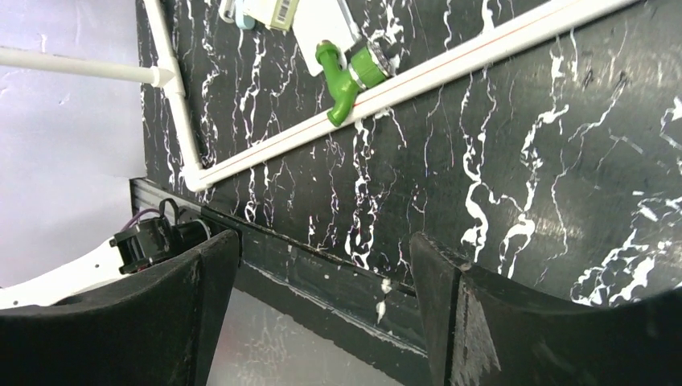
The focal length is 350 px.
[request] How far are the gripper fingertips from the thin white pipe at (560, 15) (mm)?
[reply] 264 mm
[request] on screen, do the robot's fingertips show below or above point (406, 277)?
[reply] Above
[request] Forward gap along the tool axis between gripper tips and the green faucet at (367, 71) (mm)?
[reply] 235 mm
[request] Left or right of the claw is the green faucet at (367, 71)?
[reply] Right
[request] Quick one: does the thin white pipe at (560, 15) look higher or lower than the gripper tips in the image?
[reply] Higher
